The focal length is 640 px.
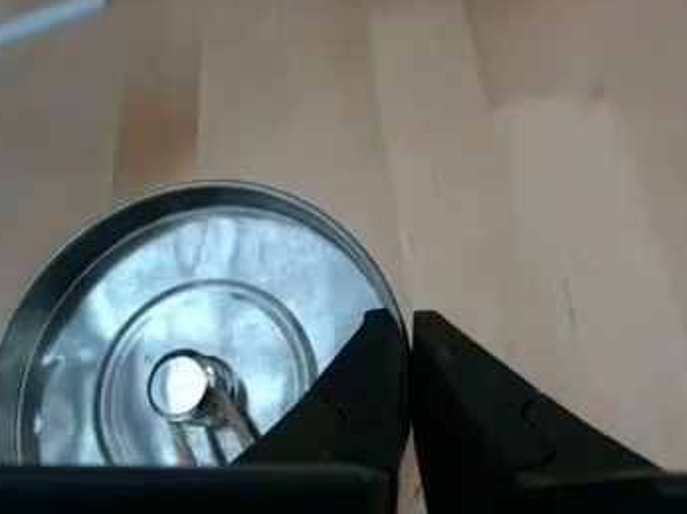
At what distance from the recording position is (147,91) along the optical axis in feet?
1.141

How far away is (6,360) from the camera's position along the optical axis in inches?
5.11

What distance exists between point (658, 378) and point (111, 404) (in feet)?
0.594

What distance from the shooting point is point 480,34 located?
30.1 cm

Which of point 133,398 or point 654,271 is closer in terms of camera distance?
point 133,398

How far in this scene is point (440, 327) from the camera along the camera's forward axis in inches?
3.93

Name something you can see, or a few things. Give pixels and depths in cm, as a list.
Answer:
- wick (187,390): 11.7 cm

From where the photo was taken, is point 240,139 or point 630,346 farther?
point 240,139

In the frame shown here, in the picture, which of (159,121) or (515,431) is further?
(159,121)

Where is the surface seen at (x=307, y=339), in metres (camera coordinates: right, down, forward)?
(-0.007, 0.016, 0.123)

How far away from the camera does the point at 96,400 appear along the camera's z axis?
127 millimetres

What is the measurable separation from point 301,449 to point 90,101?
13.54 inches

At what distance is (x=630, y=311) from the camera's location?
0.763 feet

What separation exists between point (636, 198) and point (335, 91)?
14.6 centimetres

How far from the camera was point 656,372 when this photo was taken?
0.730 feet

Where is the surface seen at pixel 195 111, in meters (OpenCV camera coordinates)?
(-0.078, -0.076, 0.332)

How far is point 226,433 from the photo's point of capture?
0.119 m

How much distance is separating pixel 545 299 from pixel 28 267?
0.807 feet
